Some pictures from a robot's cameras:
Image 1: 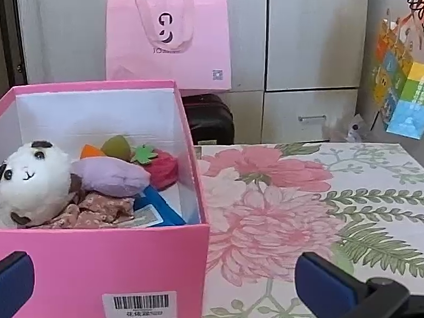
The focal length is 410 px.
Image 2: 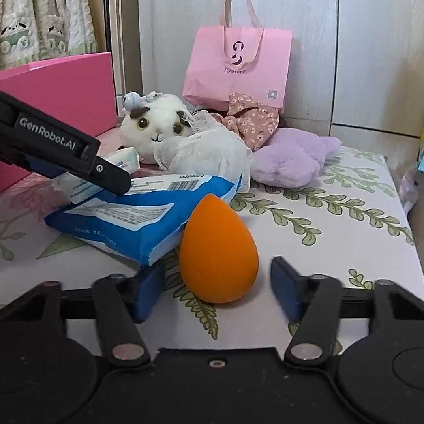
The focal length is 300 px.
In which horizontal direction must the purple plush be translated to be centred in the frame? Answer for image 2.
left
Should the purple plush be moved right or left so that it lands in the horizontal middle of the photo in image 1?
right
